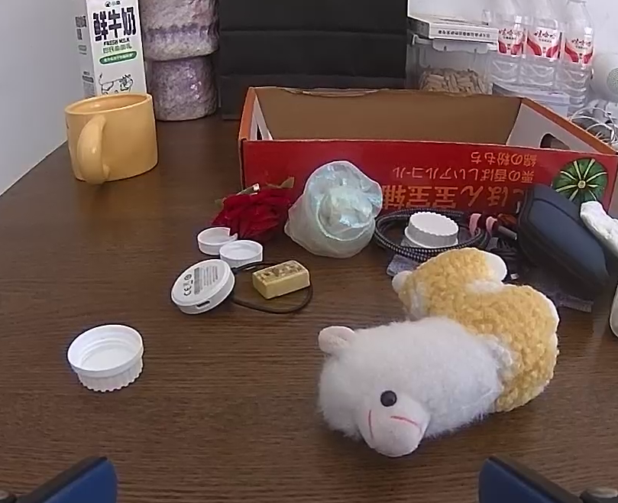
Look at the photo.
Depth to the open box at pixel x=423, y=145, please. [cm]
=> 43.6 centimetres
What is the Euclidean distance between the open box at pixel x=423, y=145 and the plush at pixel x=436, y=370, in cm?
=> 24.6 centimetres
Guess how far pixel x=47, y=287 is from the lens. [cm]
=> 37.7 centimetres
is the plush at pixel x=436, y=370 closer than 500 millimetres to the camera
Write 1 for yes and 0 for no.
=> 1
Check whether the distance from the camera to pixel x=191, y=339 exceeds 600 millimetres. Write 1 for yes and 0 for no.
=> 0
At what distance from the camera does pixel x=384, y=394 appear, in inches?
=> 9.0 inches
